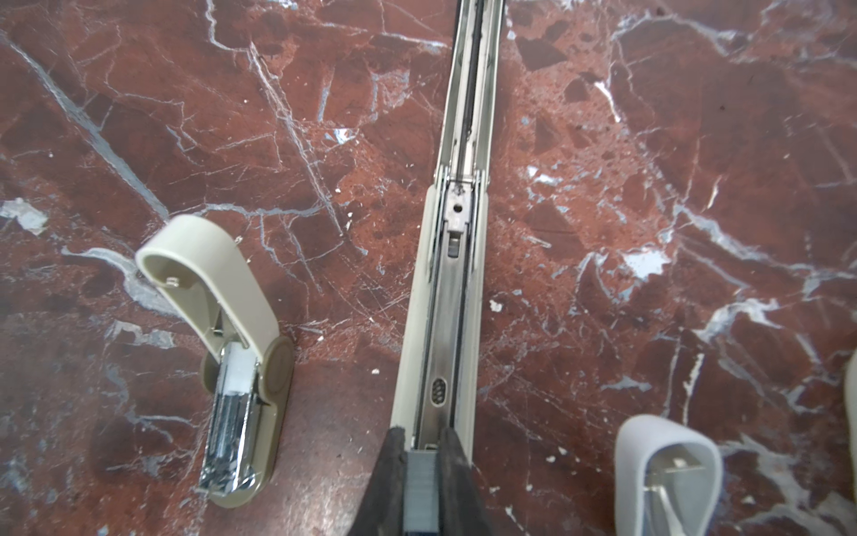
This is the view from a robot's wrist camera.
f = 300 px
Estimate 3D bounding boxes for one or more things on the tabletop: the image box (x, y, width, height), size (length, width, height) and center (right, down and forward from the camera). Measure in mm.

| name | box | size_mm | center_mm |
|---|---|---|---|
| white stapler | [136, 215, 158, 292] | [91, 31, 71] | [-77, 38, 107] |

